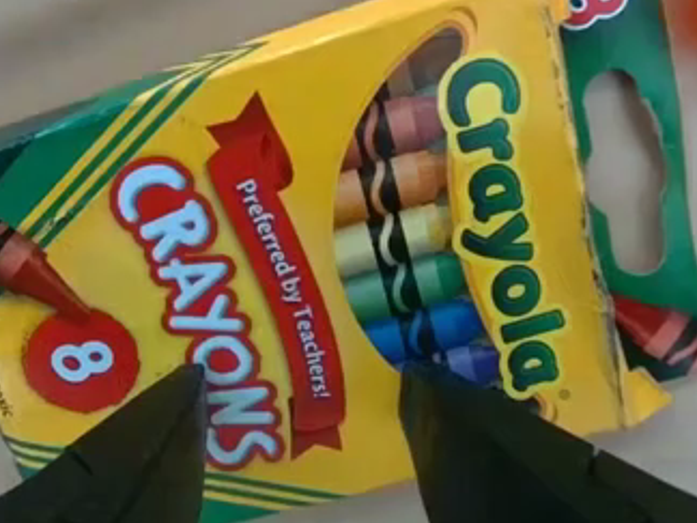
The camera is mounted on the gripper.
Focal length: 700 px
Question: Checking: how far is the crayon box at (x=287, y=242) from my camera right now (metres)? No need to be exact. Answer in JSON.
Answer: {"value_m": 0.09}

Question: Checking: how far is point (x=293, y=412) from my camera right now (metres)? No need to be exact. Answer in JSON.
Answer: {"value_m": 0.10}

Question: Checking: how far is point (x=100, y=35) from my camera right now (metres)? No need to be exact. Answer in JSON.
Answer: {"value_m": 0.09}

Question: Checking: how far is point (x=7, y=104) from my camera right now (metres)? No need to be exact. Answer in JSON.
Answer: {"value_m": 0.09}

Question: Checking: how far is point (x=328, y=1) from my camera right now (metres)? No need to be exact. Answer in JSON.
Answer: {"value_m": 0.09}

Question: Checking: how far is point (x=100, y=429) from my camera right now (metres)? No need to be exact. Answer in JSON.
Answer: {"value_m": 0.08}

